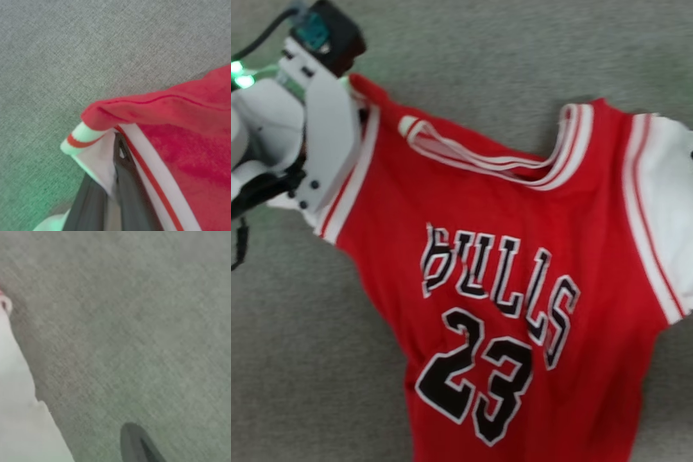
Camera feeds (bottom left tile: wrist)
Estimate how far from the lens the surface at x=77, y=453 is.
Roughly 13.3 centimetres from the viewpoint.
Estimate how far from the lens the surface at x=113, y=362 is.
Roughly 14.8 centimetres from the viewpoint.
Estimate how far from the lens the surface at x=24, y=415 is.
Roughly 11.7 centimetres from the viewpoint.
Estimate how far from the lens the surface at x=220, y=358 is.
Roughly 17.3 centimetres from the viewpoint.
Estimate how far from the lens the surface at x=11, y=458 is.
Roughly 11.2 centimetres from the viewpoint.
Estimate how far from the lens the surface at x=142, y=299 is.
Roughly 16.1 centimetres from the viewpoint.
